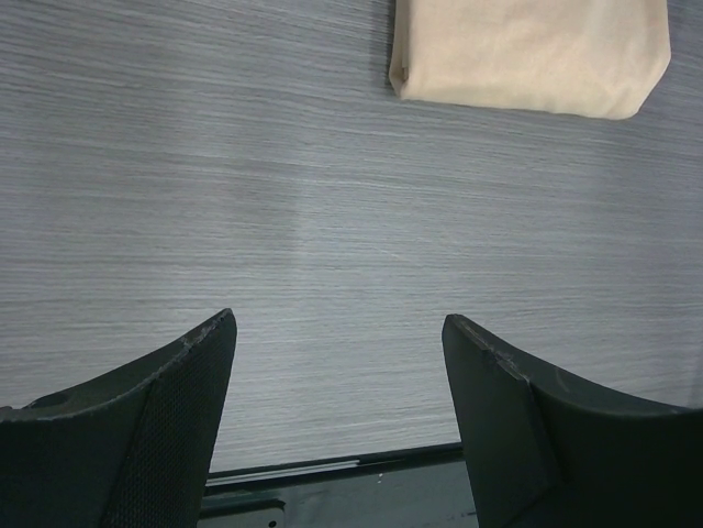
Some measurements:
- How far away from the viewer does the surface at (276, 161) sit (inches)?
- Depth: 11.4 in.
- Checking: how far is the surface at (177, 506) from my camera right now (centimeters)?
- I'd estimate 9.5 cm.
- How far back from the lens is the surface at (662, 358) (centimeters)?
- The surface at (662, 358) sits about 46.4 cm away.
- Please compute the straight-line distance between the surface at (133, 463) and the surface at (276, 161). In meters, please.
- Around 0.238 m.
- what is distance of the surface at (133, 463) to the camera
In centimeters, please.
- Somewhere near 7.6 cm.
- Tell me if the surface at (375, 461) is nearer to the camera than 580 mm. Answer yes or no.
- yes
